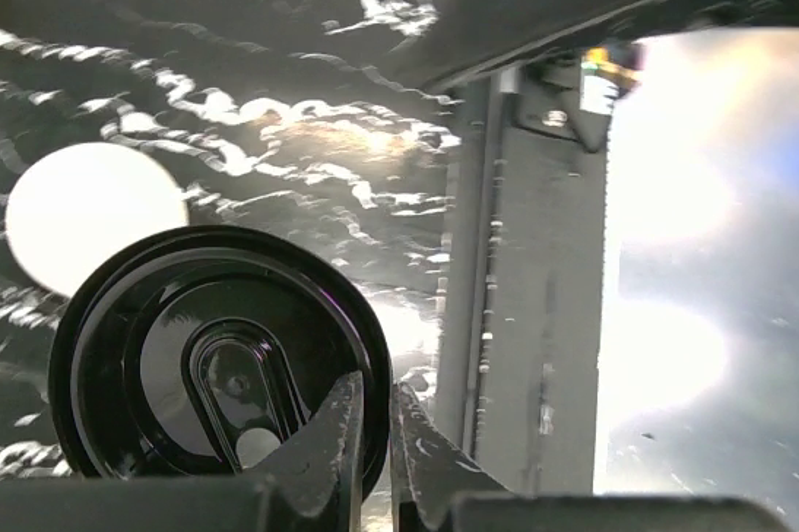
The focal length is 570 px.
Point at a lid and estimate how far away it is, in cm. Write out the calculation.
Pixel: (212, 333)
Opposite edges: (54, 343), (391, 368)
Apparent size = sqrt((391 - 54)^2 + (368 - 343)^2) = 338 px
Actual size ≈ 8.4 cm
Depth = focal length * actual size / apparent size = 570 * 8.4 / 338 = 14.2 cm
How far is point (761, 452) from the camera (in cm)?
57.4
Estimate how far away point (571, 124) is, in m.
0.533
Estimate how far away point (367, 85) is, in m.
0.477
